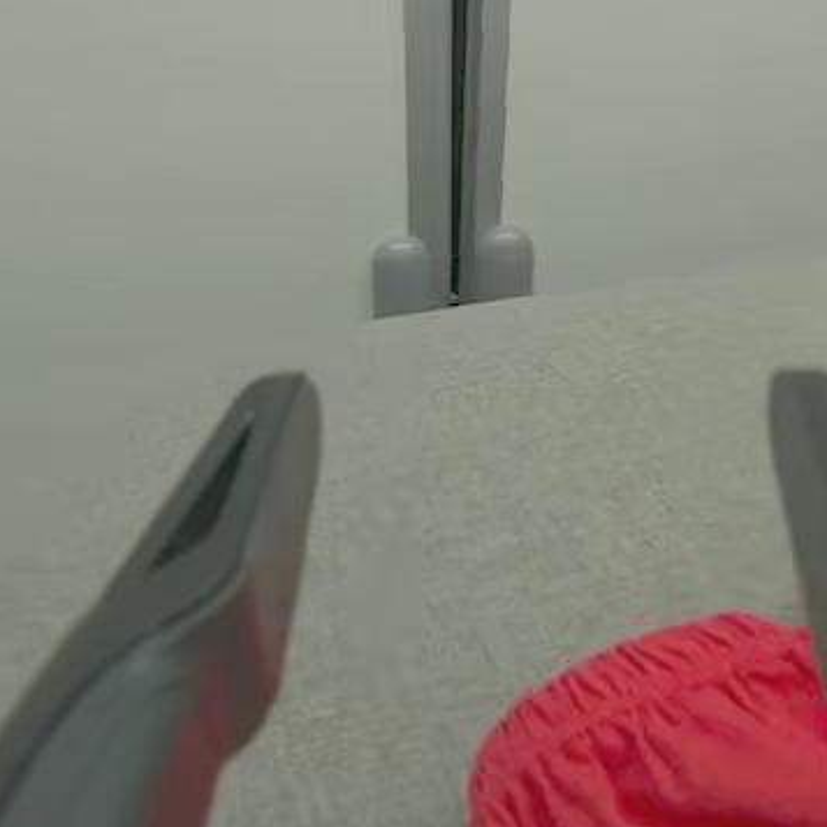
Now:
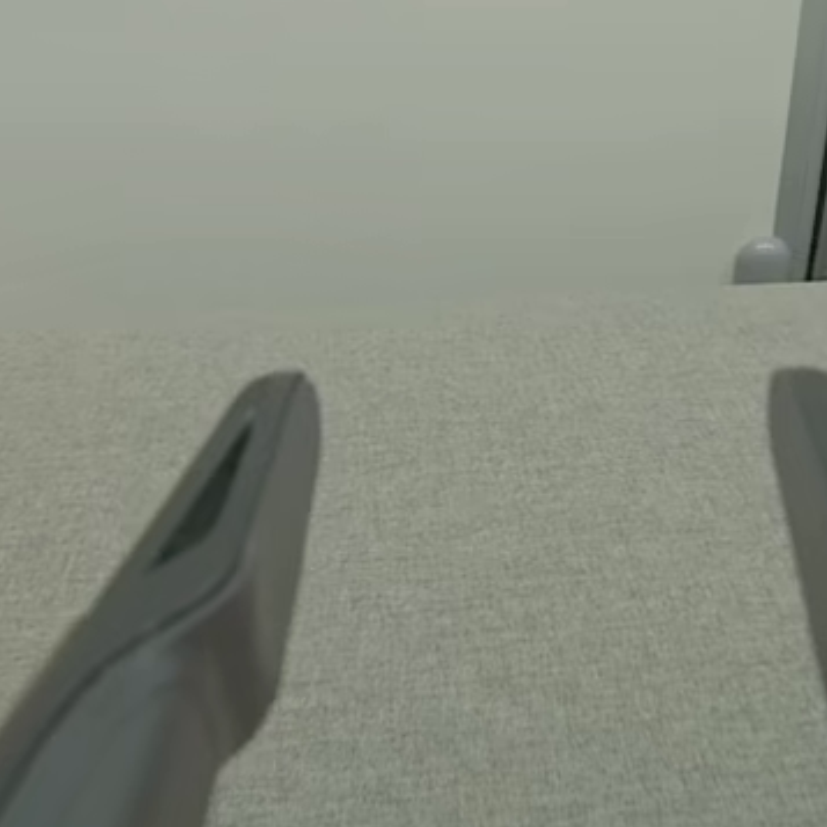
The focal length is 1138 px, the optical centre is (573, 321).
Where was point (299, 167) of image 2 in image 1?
out of view
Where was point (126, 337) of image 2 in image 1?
out of view
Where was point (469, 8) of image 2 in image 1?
[12, 9]
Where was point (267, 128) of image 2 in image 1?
out of view
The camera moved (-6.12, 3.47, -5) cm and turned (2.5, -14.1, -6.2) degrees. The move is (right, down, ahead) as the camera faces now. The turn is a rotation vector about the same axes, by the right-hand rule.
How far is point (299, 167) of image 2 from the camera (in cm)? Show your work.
In image 1: out of view, so can't triangulate
Depth by eye ≈ 75.6 cm
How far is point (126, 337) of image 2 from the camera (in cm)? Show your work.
In image 1: out of view, so can't triangulate
Depth by eye ≈ 43.6 cm
